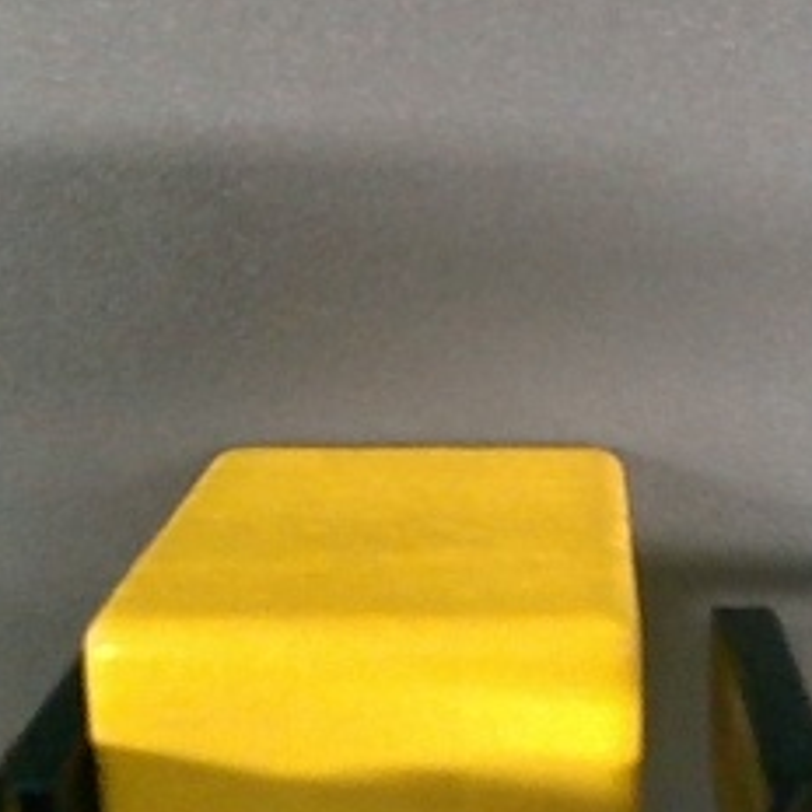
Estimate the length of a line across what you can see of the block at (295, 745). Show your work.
True span ≈ 4.6 cm
Edge pixels: (96, 745), (638, 745)
Span in the image = 638 − 96 = 542 px
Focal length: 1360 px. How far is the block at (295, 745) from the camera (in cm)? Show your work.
Distance from the camera = focal length × true span ÷ span in the image = 1360 × 4.6 ÷ 542 = 11.5 cm
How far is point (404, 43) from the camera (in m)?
0.16
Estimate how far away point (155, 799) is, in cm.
11.5
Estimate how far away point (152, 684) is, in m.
0.11
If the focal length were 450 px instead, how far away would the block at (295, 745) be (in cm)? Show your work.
Distance from the camera = focal length × true span ÷ span in the image = 450 × 4.6 ÷ 542 = 3.8 cm
